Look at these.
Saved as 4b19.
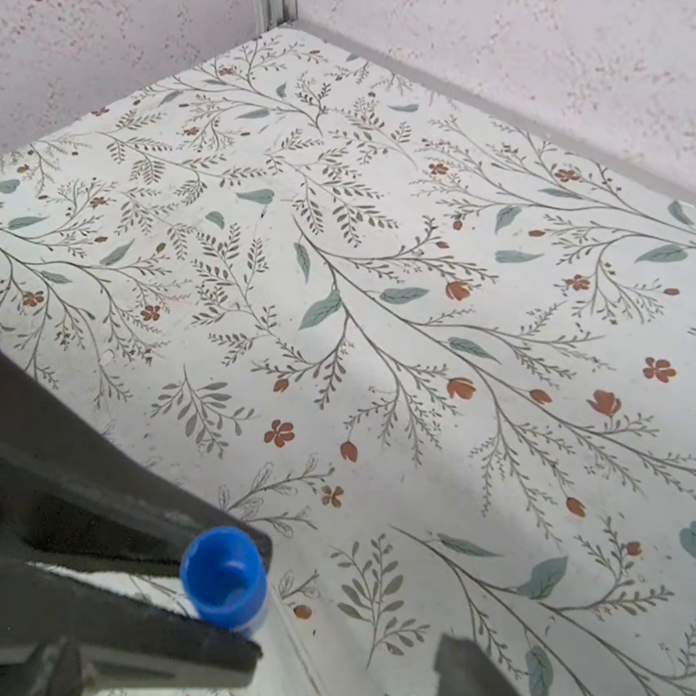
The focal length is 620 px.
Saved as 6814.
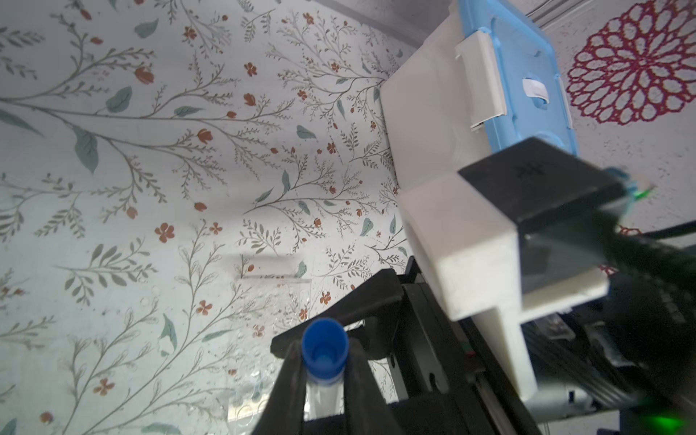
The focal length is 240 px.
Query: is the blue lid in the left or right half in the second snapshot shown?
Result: Right
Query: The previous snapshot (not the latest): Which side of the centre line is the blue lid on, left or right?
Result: Left
